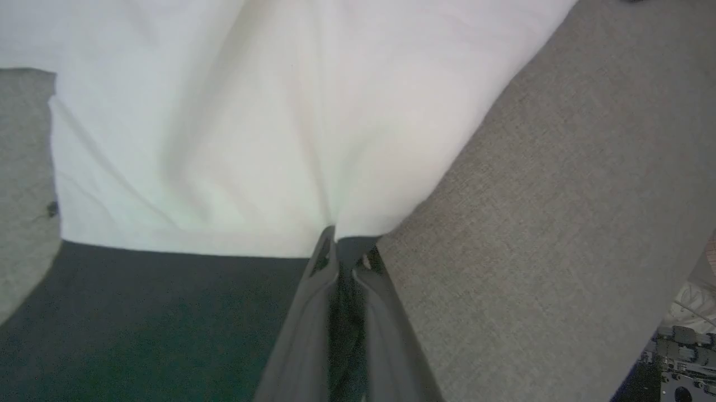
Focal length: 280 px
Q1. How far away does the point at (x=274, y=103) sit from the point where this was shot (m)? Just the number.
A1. 0.111

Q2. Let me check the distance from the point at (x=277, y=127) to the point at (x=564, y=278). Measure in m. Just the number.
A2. 0.138

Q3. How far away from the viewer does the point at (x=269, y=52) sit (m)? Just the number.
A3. 0.113

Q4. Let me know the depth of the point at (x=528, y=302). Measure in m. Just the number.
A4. 0.111

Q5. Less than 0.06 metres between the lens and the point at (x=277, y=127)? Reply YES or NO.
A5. NO

